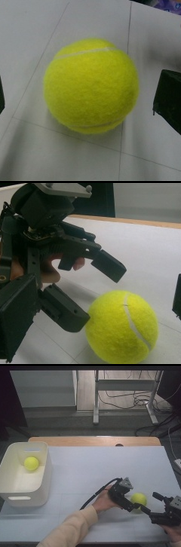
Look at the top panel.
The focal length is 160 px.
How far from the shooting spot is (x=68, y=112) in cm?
9.6

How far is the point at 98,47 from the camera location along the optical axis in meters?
0.10

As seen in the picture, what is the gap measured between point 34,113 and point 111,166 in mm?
74

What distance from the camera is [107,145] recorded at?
0.14 m

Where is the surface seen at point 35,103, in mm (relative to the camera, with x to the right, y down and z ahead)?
(-48, 11, 137)

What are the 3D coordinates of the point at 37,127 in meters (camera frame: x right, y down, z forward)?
(-0.043, 0.030, 0.127)

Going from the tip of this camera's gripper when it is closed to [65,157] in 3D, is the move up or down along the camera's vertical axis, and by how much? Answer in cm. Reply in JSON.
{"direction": "down", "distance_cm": 5.5}

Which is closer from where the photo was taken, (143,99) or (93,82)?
(93,82)

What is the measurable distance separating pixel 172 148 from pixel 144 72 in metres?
0.09

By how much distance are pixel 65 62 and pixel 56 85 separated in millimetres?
14

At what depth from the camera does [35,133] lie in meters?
0.12

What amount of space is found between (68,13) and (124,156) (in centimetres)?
19.0

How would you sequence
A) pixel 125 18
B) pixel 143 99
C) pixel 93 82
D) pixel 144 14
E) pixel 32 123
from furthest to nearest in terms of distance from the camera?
pixel 144 14 > pixel 125 18 > pixel 143 99 > pixel 32 123 > pixel 93 82

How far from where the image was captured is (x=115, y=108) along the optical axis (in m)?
0.10

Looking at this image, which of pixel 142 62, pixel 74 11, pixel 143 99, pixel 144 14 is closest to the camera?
pixel 143 99

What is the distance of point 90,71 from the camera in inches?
3.59

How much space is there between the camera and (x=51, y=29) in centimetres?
19.5

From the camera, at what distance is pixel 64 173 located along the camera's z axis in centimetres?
11.5

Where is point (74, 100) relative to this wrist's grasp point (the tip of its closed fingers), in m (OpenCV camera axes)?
(0.001, 0.010, -0.015)

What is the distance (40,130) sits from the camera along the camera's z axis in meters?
0.13

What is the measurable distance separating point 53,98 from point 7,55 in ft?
0.30

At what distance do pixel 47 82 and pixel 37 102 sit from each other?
0.04 m

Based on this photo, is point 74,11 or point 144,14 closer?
point 74,11

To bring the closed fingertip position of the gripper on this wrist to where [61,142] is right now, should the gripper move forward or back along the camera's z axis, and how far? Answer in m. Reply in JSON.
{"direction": "forward", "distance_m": 0.019}

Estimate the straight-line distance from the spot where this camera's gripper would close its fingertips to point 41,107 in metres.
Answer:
0.05

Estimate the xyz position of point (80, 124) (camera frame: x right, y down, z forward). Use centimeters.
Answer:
(-0.6, 2.1, 10.0)
